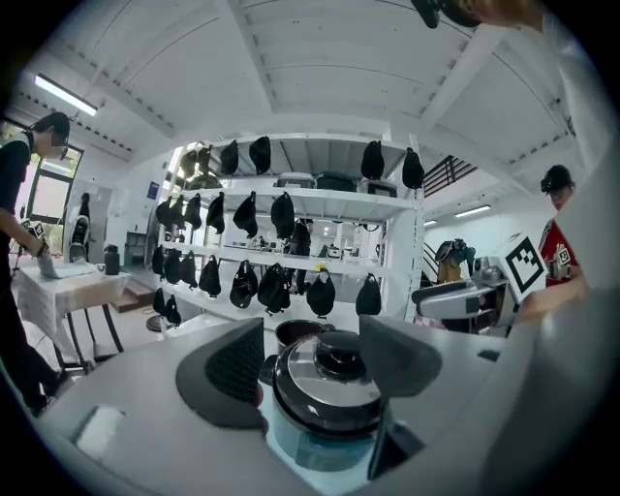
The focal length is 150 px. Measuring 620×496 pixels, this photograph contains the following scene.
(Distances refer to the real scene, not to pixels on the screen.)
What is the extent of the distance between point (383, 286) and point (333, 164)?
1.233 metres

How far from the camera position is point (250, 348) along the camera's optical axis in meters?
0.071

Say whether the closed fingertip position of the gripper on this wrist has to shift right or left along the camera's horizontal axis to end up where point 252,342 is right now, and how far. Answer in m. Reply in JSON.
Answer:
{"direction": "left", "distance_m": 0.043}

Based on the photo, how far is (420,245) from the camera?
0.764 m

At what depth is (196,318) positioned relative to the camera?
132.1cm

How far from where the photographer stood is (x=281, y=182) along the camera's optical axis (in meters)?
1.056

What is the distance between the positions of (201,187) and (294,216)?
1.028 metres

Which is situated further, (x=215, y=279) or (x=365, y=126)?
(x=365, y=126)

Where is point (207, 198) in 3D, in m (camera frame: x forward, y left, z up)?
(0.919, 0.772, 0.356)

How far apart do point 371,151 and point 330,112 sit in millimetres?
1192

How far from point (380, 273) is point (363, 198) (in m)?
0.443

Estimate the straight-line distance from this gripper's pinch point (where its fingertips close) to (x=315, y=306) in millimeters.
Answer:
672

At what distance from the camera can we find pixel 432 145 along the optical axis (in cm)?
134.1

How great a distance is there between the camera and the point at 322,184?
3.279 ft

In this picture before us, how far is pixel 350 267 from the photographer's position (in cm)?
78.7

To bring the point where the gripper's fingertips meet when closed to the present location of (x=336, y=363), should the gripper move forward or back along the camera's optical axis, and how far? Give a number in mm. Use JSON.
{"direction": "forward", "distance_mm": 109}

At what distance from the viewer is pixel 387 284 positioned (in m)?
1.246

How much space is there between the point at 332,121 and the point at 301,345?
2062 mm

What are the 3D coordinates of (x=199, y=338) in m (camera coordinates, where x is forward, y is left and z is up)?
(0.049, 0.051, -0.041)

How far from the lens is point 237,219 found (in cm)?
79.3

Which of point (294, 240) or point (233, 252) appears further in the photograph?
point (294, 240)

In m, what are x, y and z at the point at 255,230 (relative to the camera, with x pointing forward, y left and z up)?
(0.821, 0.335, 0.094)

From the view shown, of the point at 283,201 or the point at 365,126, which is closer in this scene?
the point at 283,201

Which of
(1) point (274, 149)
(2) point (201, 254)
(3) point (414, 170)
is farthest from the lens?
(1) point (274, 149)

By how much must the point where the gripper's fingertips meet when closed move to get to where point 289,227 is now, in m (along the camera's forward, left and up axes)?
(0.665, 0.133, 0.156)

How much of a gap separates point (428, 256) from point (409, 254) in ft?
11.807

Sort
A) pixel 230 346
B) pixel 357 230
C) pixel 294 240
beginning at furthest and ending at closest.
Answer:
1. pixel 357 230
2. pixel 294 240
3. pixel 230 346
